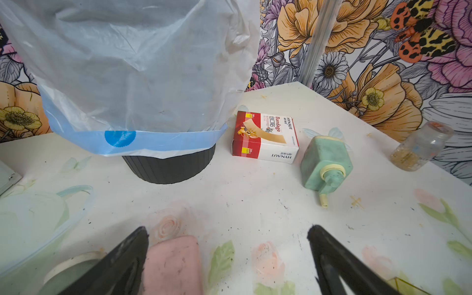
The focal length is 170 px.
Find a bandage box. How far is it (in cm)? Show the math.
Pixel: (264, 138)
Opposite edges: (234, 132), (297, 141)
Apparent span = sqrt((297 - 234)^2 + (141 - 132)^2) = 64 px
Physical span: about 13.3 cm
Distance from the camera = focal length * physical span / apparent span = 170 * 13.3 / 64 = 35.3 cm
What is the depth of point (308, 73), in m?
0.65
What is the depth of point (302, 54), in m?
0.61
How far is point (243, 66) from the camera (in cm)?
23.8
